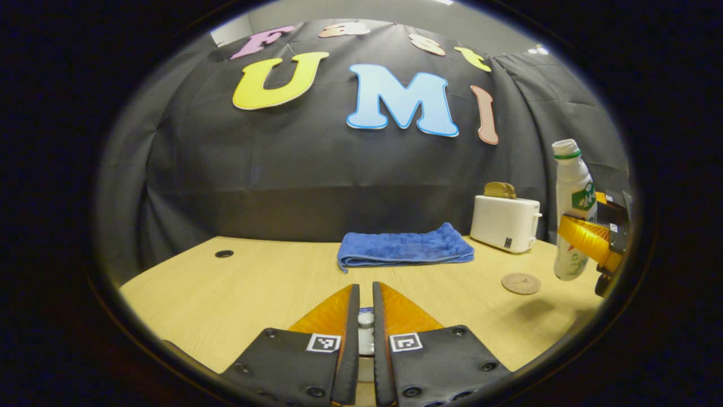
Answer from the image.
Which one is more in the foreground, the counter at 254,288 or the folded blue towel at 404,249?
Should be the counter.
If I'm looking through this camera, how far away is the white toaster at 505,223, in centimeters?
The camera is 40.6 cm from the white toaster at 505,223.
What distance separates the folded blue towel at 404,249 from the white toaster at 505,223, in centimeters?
About 32.5 cm.
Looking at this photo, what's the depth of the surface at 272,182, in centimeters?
Somewhere near 47.6 cm.
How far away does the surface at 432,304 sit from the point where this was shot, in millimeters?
The surface at 432,304 sits about 235 mm away.
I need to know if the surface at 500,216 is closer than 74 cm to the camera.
yes
